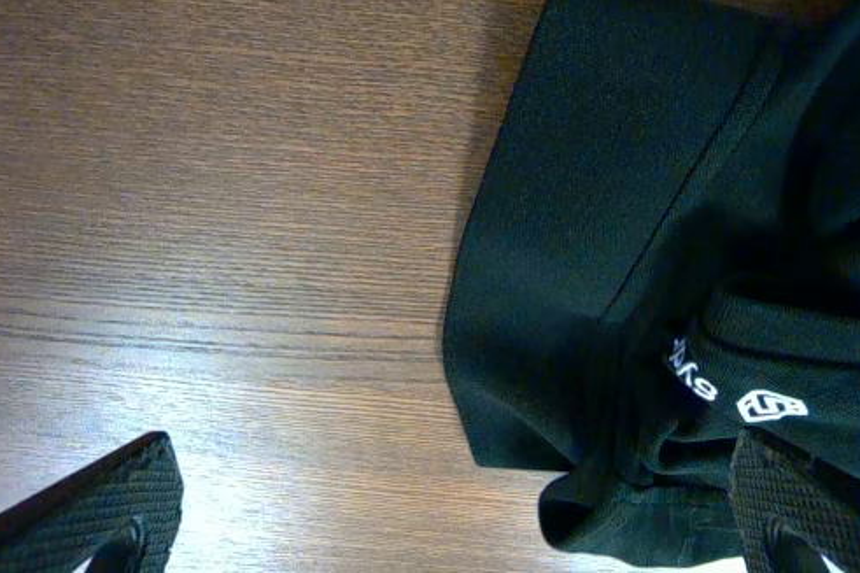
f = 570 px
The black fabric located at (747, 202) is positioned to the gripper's right.
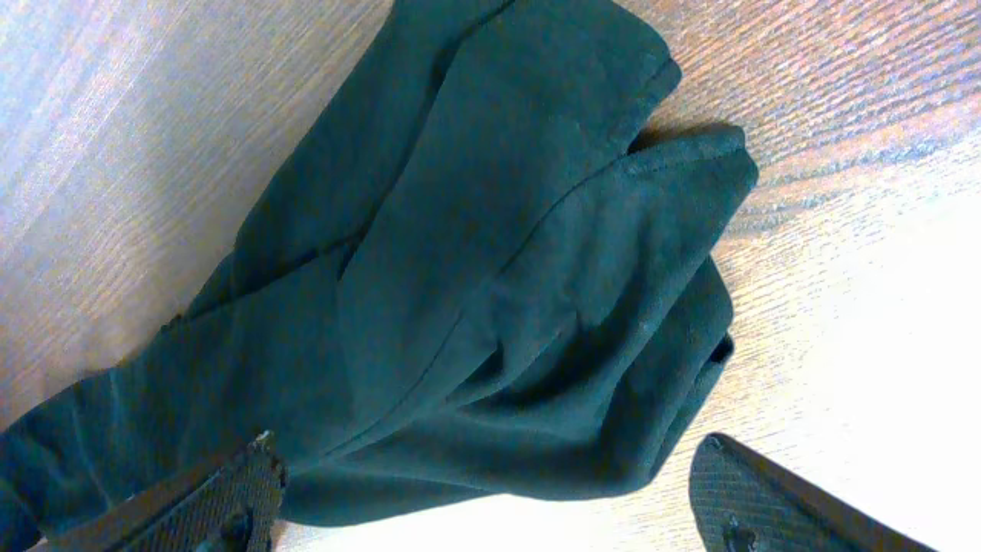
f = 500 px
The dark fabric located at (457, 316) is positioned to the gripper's left.
